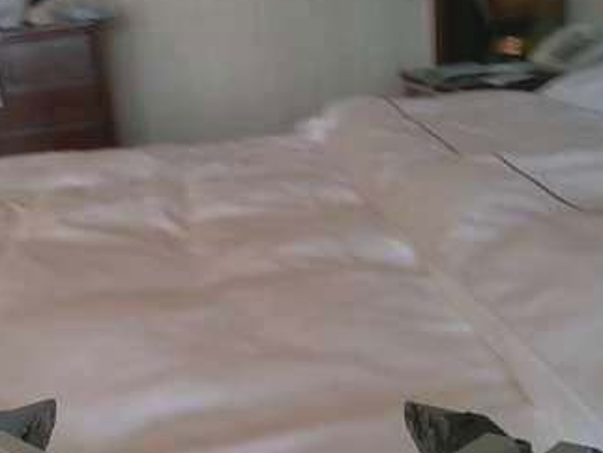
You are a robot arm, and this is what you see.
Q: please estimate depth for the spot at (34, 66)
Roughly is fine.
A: Around 2.9 m.
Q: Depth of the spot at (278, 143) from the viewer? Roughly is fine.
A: Around 1.7 m.
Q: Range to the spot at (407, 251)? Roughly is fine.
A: Around 0.9 m.
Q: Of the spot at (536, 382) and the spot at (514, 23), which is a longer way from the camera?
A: The spot at (514, 23).
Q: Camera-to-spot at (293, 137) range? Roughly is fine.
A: Around 1.7 m.
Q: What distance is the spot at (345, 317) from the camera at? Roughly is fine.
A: Around 0.7 m.
